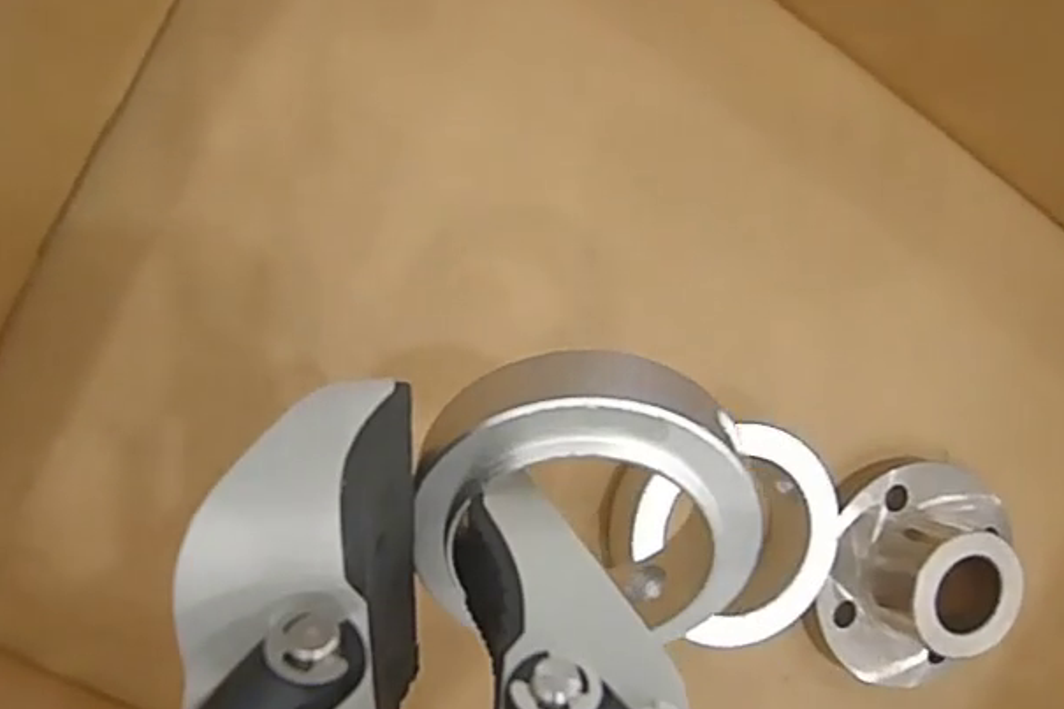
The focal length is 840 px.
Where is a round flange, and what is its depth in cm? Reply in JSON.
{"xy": [925, 583], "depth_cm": 18.0}
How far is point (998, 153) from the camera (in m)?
0.193
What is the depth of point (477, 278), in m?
0.177
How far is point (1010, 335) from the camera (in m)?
0.204
